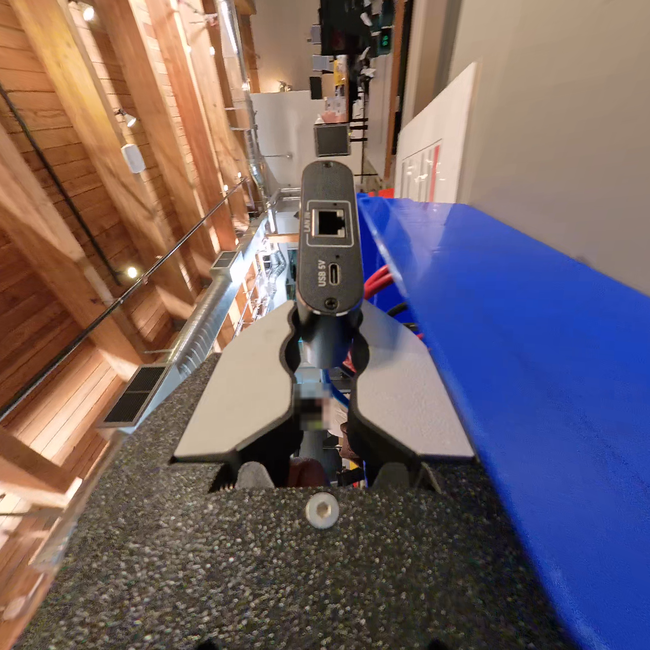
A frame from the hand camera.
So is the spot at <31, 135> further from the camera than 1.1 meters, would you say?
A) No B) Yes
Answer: B
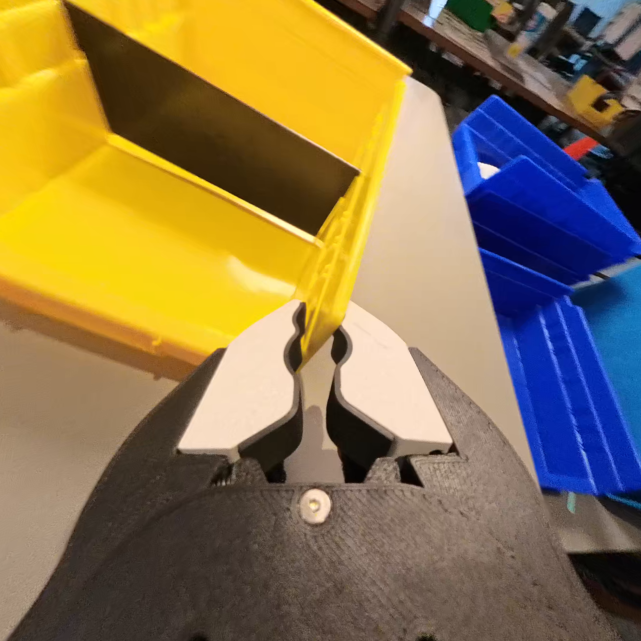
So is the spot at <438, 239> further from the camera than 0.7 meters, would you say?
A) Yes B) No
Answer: B
